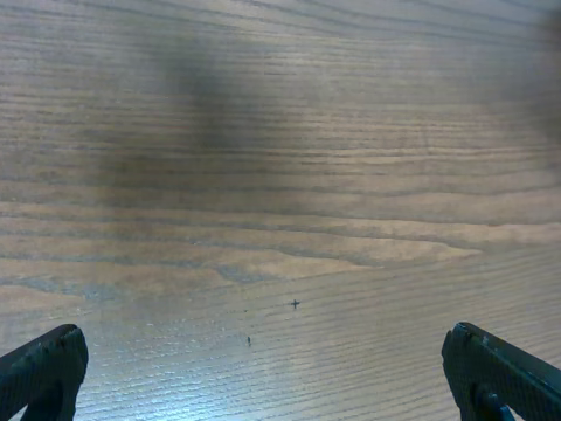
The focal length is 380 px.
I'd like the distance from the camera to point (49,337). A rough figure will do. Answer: 0.08 meters
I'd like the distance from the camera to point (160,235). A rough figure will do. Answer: 0.24 meters
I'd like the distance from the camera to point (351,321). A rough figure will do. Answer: 0.26 meters
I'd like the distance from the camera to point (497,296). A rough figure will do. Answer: 0.30 meters
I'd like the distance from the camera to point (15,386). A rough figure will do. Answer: 0.07 meters
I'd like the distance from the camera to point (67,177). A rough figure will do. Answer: 0.23 meters
